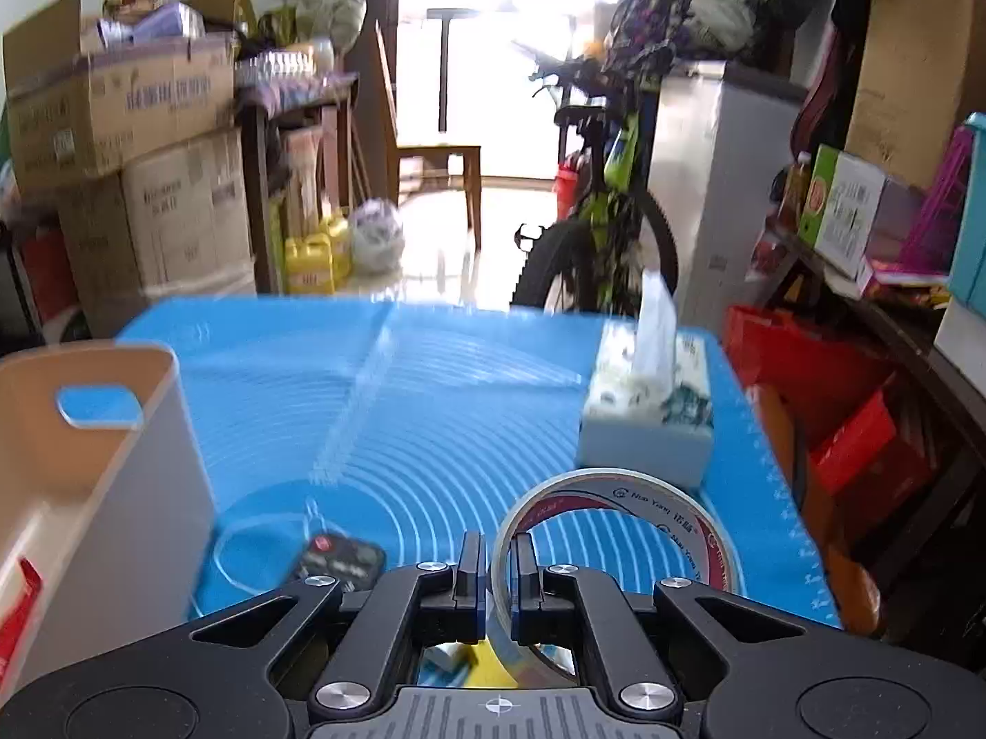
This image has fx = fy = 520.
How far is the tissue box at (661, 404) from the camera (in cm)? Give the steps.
Real span ≈ 8.5 cm
Opposite edges: (590, 389), (712, 416)
Apparent span = √((712 − 590)² + (416 − 389)²) = 125 px
Distance from the camera = focal length × real span / apparent span = 520 × 8.5 / 125 = 35.4 cm
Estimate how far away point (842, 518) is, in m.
0.704
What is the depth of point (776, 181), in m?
1.069
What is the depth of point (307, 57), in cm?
116.0
